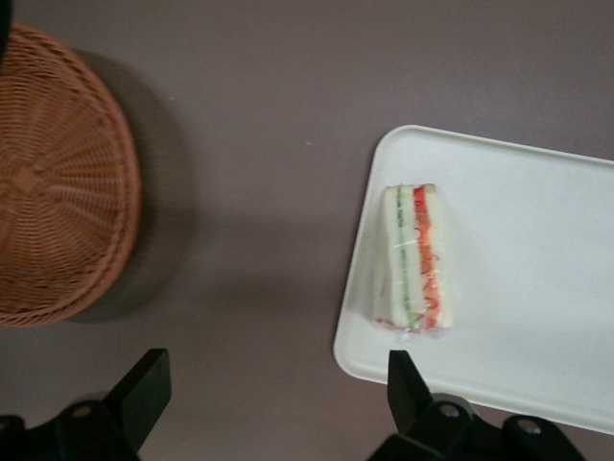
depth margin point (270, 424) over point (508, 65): 0.087 m.
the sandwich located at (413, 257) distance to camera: 0.313 m.
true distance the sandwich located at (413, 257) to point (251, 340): 0.209 m.
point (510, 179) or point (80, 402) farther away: Point (510, 179).
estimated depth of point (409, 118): 0.362 m.
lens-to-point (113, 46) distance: 0.377 m.
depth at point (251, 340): 0.417 m.
